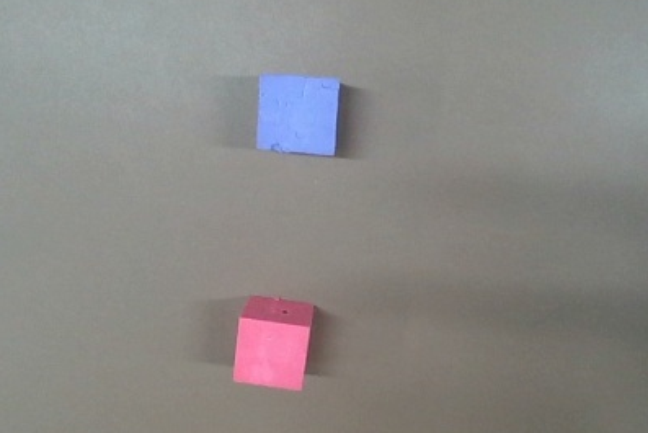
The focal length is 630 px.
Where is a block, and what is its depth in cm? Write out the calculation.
Location: (297, 113)
Opposite edges: (258, 112), (336, 117)
Span in the image = √((336 − 258)² + (117 − 112)²) = 78 px
True span ≈ 6.1 cm
Distance = focal length × true span ÷ span in the image = 630 × 6.1 ÷ 78 = 49.3 cm
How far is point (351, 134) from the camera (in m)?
0.555
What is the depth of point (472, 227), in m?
0.572
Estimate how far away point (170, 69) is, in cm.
54.3
